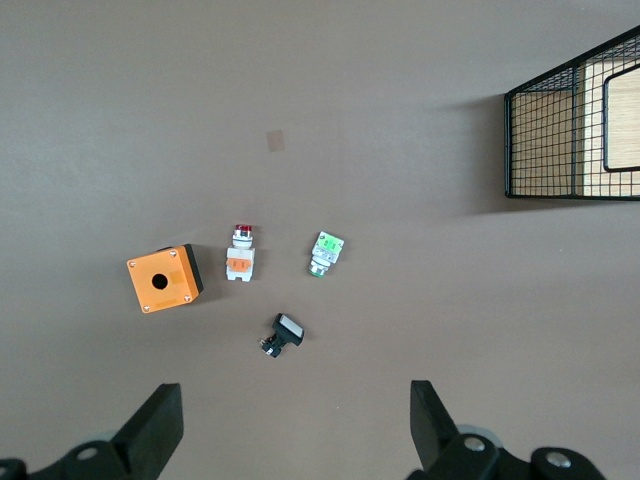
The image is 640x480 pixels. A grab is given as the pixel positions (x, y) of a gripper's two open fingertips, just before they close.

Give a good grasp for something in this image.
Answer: [[272, 315], [305, 340]]

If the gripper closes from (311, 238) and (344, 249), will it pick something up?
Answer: Yes

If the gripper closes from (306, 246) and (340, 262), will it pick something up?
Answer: Yes

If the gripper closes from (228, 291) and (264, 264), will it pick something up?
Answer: No

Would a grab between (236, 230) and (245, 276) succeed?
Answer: No

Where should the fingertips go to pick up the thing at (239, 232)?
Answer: [[223, 249], [261, 254]]

